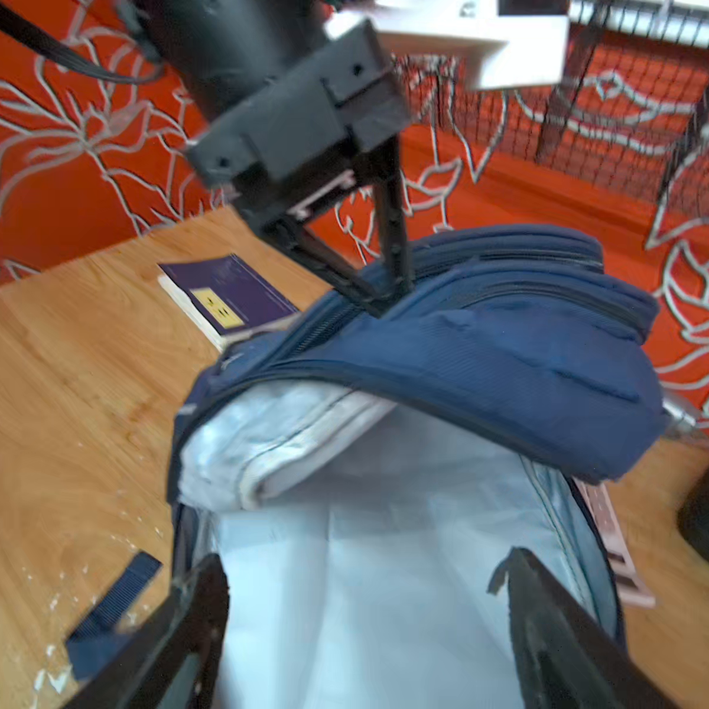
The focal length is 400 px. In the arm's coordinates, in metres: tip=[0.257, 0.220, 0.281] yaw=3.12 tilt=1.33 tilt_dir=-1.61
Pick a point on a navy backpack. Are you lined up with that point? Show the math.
Navy backpack: pixel (520, 356)
Spot straight below the gripper: below the image
Offset right in the image ≈ 0.061 m
Offset up in the image ≈ 0.075 m
Image right, in the arm's axes = (cos(yaw), sin(yaw)) = (cos(3.12), sin(3.12)) = (-1.000, 0.022)
Image up, in the arm's axes = (-sin(yaw), cos(yaw)) = (-0.022, -1.000)
Move = offset right * image right + offset up * image up = 0.061 * (-1.000, 0.022) + 0.075 * (-0.022, -1.000) = (-0.063, -0.074) m
New position = tip + move = (0.257, 0.220) + (-0.063, -0.074) = (0.194, 0.146) m
Distance to move = sqrt((-0.063)^2 + (-0.074)^2) = 0.097 m
Lined up (within 0.02 m)? 0.097 >= 0.02, so no
